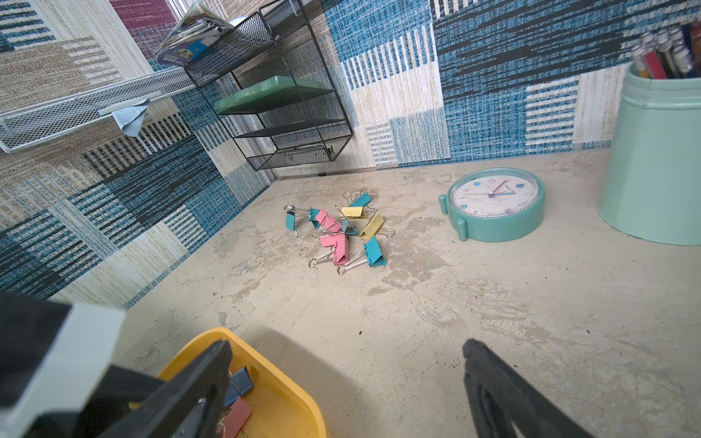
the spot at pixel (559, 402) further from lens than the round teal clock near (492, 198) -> no
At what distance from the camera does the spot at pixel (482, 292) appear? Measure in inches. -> around 11.6 inches
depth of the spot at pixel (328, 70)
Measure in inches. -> around 23.6 inches
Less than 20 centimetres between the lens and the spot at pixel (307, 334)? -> no
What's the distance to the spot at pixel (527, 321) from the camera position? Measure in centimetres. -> around 25.3 centimetres
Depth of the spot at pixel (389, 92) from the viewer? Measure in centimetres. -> around 56.8 centimetres
